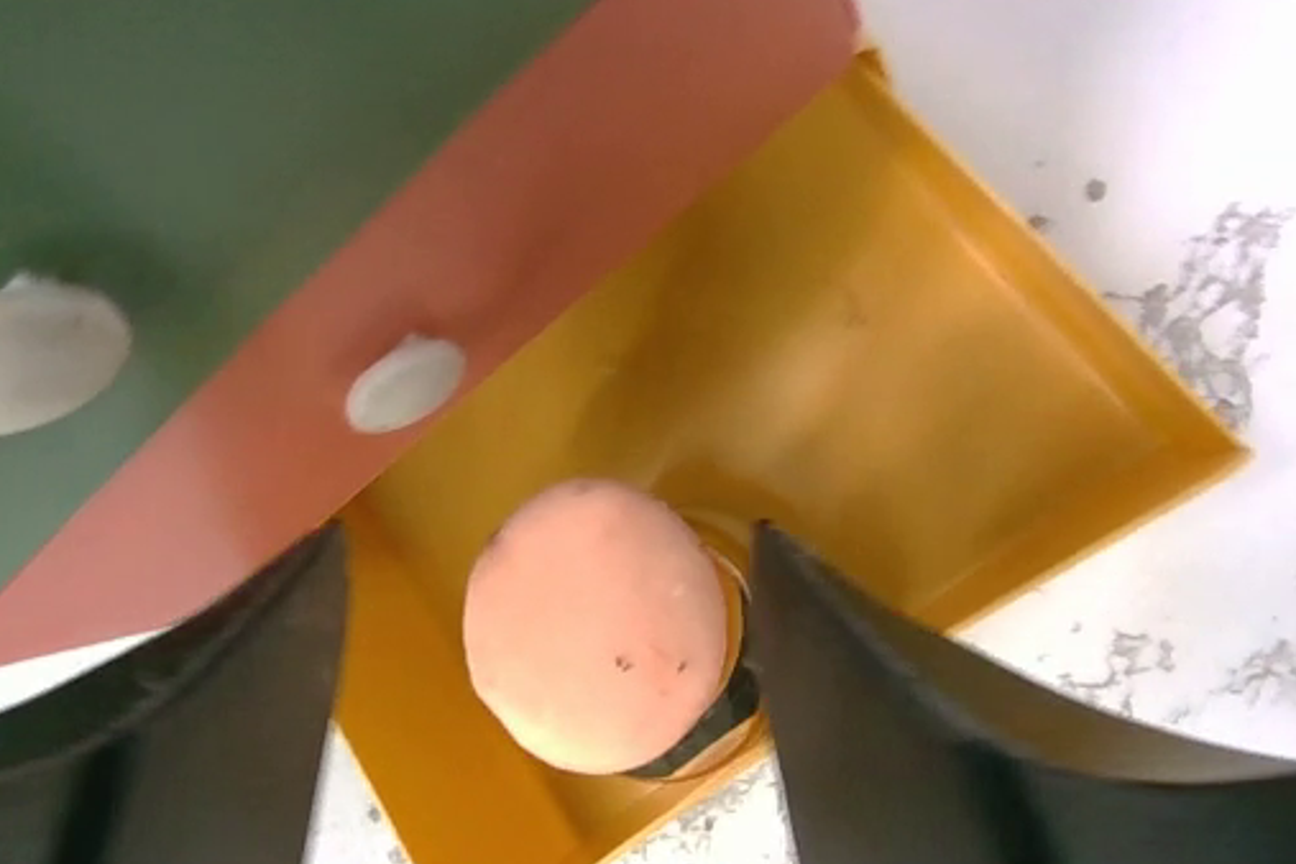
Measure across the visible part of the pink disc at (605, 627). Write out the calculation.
True span ≈ 5.9 cm
Edge pixels: (587, 482), (624, 776)
Span in pixels = √((624 − 587)² + (776 − 482)²) = 296 px
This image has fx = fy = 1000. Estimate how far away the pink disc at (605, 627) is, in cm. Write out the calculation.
Distance = focal length × true span / span in pixels = 1000 × 5.9 / 296 = 19.9 cm
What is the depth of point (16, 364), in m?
0.10
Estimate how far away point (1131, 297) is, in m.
0.22
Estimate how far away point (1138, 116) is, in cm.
22.1
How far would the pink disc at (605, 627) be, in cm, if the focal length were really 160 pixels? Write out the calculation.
Distance = focal length × true span / span in pixels = 160 × 5.9 / 296 = 3.2 cm
